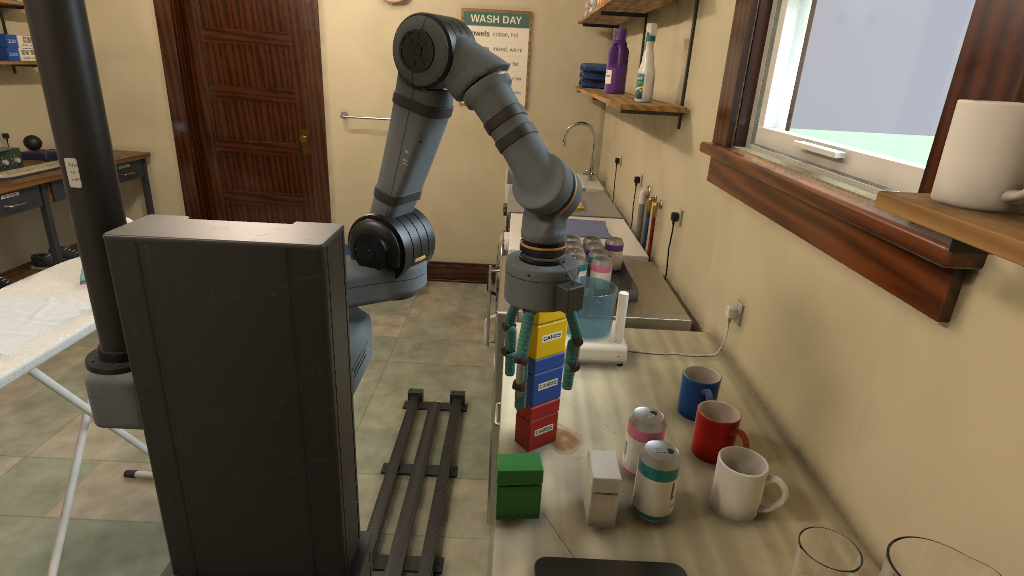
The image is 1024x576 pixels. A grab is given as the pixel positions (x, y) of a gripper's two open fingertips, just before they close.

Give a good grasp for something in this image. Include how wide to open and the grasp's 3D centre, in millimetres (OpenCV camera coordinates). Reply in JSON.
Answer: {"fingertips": [[631, 461], [685, 474]], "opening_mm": 85, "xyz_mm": [235, 289, 939]}

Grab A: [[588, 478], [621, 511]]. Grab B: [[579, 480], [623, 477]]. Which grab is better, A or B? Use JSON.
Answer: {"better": "B", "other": "finger_hits_object"}

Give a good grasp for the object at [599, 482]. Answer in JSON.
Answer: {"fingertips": [[579, 477], [623, 482]]}

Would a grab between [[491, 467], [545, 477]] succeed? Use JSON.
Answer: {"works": true}

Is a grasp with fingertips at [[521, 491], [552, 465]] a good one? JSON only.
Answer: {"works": false, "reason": "slips"}

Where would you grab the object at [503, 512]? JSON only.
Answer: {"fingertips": [[490, 482], [546, 481]]}

